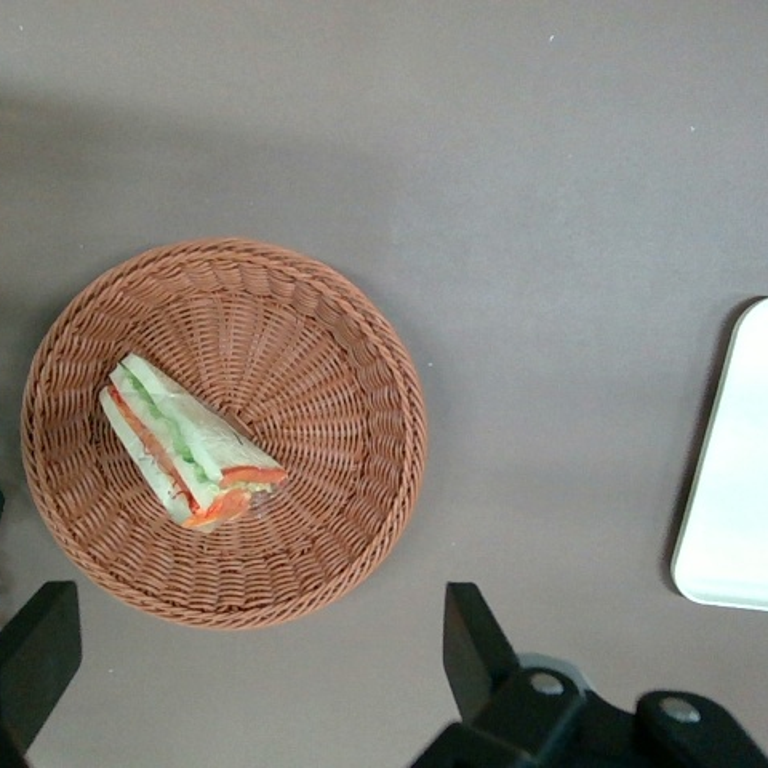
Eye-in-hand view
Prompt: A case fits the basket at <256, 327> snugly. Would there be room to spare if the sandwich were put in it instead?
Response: yes

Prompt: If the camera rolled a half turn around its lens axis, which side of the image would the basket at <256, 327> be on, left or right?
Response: right

